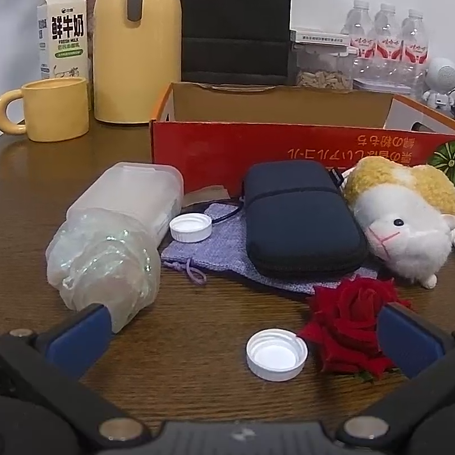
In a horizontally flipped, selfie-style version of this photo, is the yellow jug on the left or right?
right
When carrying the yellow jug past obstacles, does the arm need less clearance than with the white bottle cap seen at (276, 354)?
no
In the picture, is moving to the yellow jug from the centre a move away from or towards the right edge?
away from
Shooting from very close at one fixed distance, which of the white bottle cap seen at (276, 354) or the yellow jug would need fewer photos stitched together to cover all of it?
the white bottle cap
